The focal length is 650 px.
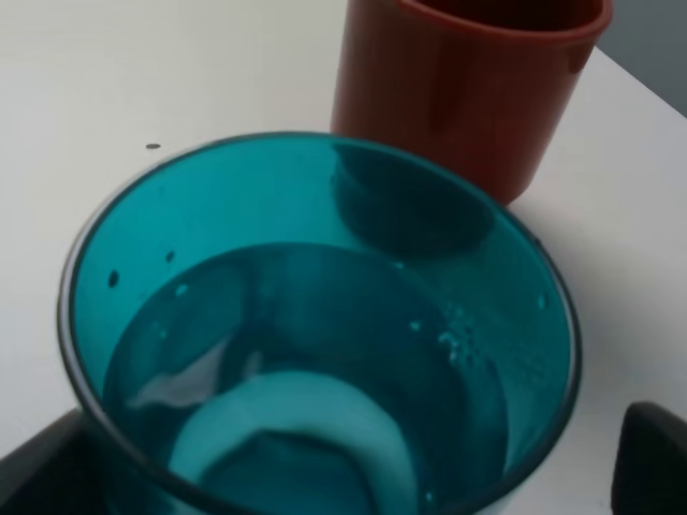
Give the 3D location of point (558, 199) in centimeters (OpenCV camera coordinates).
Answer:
(8.8, -2.5, 27.2)

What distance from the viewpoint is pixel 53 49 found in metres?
0.292

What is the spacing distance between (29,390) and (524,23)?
20.1 cm

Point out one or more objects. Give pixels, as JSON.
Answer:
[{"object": "teal cup", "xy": [321, 323]}]

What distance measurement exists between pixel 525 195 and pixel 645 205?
52mm

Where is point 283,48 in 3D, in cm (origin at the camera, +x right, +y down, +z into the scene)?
(-3.1, -10.4, 32.4)

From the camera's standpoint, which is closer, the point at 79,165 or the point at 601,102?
the point at 79,165

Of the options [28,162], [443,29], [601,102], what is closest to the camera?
[443,29]

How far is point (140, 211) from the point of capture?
0.102 m

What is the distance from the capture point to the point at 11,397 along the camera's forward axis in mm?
177

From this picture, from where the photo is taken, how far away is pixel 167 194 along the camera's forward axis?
10.6 cm

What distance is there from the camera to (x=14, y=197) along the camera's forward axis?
22.6 centimetres

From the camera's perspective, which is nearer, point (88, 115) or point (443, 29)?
point (443, 29)

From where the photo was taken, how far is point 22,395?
0.585 ft

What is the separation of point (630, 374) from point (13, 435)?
0.183 m

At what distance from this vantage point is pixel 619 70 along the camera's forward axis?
36.2 centimetres

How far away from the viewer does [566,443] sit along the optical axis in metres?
0.193

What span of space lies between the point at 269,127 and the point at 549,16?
0.384ft
